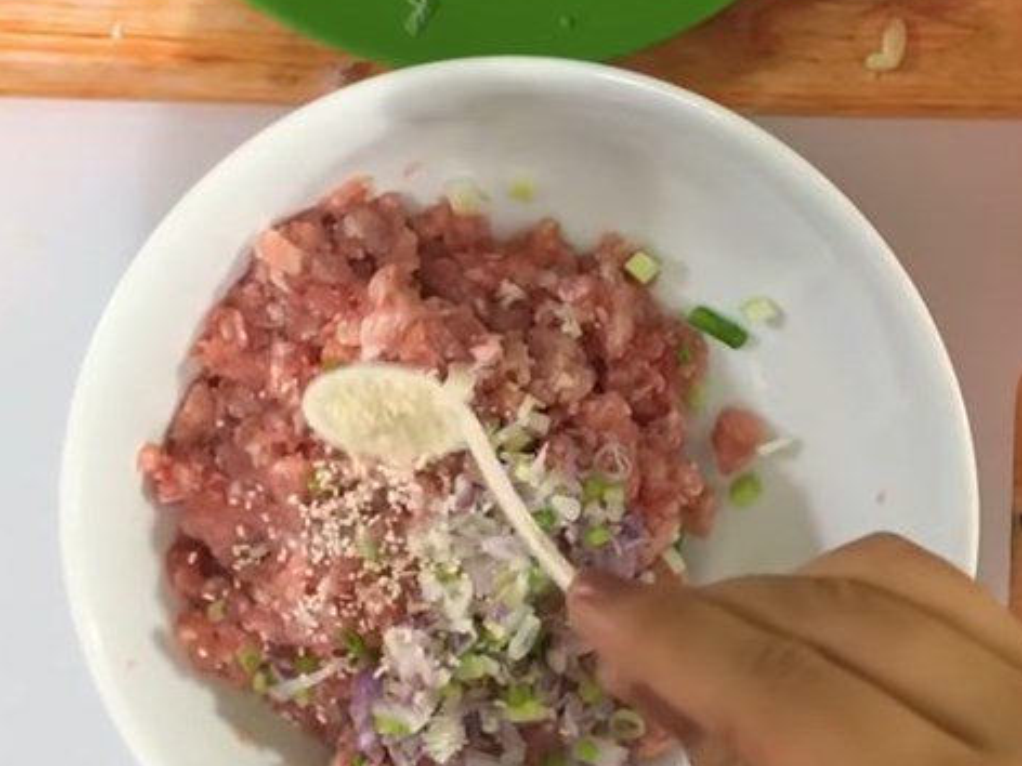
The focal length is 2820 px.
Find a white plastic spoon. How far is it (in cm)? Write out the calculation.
Pixel: (418, 438)
Endpoints: (325, 373), (574, 576)
Size in the image = √((574 − 325)² + (576 − 373)²) = 321 px
True size ≈ 7.6 cm
Depth = focal length × true size ÷ size in the image = 2820 × 7.6 ÷ 321 = 66.8 cm
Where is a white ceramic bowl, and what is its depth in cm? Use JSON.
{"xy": [789, 377], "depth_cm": 71.3}
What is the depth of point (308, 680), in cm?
68.2
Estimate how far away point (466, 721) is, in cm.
68.8
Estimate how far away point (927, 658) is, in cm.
53.9
